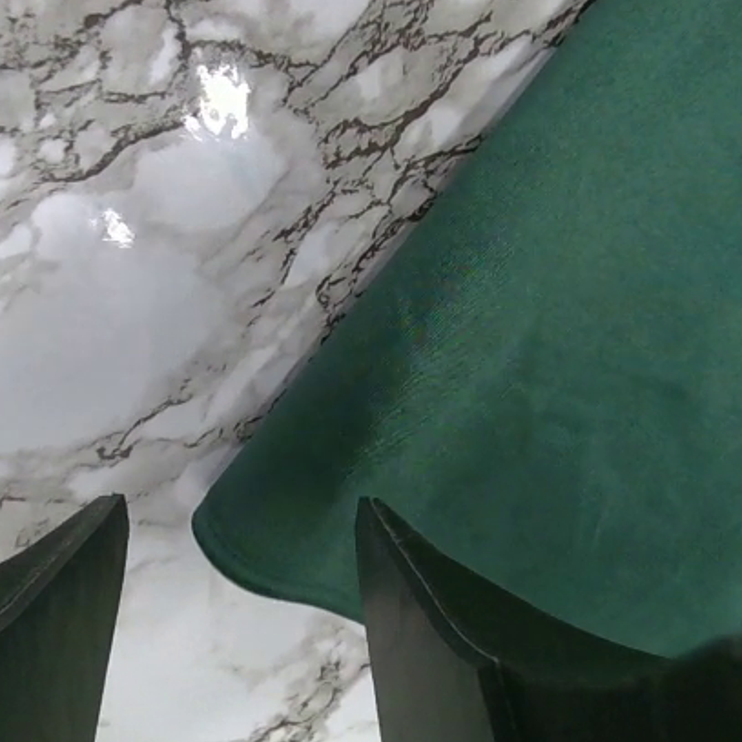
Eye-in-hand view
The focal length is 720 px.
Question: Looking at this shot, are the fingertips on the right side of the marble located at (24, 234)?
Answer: yes

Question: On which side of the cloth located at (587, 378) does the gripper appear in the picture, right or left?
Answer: left

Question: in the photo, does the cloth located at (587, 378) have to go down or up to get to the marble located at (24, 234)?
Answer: up

